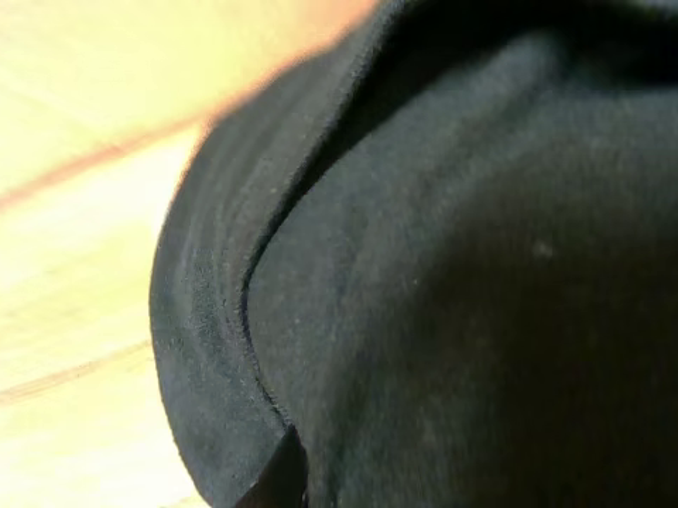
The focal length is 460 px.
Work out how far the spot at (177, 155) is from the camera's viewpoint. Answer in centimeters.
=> It's roughly 35.9 cm from the lens.
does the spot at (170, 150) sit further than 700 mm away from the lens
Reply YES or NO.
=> NO.
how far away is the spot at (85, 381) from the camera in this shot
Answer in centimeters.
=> The camera is 33.6 cm from the spot at (85, 381).
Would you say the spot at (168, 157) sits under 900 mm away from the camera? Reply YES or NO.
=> YES.
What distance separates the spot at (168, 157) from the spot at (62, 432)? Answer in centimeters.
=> About 21.2 cm, straight-line.
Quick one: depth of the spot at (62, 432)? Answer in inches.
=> Somewhere near 13.1 in.
